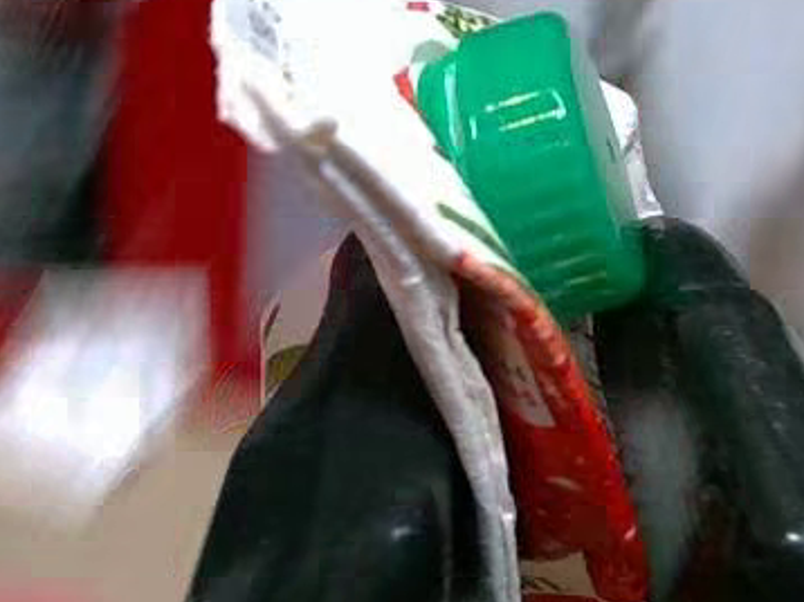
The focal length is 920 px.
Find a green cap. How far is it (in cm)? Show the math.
Position in the image: (515, 108)
Opposite edges: (474, 32), (630, 299)
Size in the image = √((630 - 474)² + (299 - 32)²) = 309 px
True size ≈ 2.6 cm
Distance = focal length · true size / size in the image = 920 · 2.6 / 309 = 7.7 cm
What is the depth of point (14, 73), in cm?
42.5
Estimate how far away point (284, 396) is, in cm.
6.2
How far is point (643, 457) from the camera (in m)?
0.067
